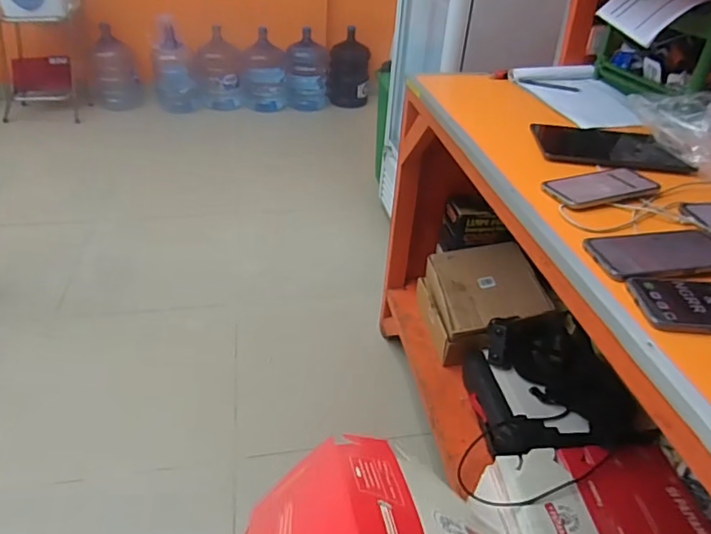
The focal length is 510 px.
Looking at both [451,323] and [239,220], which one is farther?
[239,220]

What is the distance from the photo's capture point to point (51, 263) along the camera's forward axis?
6.071ft

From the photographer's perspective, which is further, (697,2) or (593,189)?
(697,2)

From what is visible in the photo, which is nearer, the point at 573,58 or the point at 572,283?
the point at 572,283

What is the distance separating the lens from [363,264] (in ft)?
8.21

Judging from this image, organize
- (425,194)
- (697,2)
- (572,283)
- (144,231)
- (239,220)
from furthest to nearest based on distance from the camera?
(239,220) → (144,231) → (425,194) → (697,2) → (572,283)

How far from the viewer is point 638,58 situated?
1.12 metres

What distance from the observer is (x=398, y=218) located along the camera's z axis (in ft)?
4.72

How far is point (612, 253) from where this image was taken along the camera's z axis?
64.9cm

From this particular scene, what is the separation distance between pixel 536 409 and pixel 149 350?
131.4 centimetres

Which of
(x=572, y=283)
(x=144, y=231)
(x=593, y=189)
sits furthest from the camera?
(x=144, y=231)

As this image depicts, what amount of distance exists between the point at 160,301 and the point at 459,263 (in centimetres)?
118.4

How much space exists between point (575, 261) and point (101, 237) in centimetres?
193.5

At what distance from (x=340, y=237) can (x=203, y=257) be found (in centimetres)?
75.1

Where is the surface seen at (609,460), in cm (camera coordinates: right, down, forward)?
(53.0, 40.2, 109.5)

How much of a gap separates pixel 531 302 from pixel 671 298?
0.77 meters

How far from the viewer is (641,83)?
3.631 ft

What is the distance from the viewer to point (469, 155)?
0.90 meters

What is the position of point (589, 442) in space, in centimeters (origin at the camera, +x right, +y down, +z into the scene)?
(50.9, 37.9, 113.6)

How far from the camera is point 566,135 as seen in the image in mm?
1264

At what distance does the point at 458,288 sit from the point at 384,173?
92.6 cm

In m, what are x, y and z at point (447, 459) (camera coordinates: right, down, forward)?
(0.209, 0.432, 1.181)

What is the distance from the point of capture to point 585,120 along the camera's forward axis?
1.03 meters
